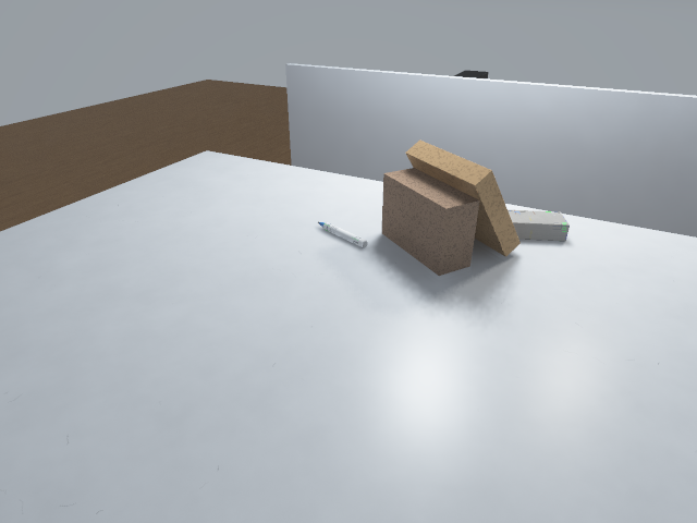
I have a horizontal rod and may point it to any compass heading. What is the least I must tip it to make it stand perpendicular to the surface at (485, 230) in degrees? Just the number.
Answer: 32
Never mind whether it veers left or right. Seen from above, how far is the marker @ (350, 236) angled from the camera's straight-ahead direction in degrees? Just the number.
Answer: 44
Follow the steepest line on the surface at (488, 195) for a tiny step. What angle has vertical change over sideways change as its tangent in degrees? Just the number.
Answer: 90
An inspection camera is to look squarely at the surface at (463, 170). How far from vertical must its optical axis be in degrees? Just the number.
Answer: 33
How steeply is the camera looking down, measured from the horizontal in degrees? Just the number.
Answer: 30
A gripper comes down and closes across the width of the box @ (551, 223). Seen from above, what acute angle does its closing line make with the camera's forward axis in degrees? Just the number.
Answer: 6
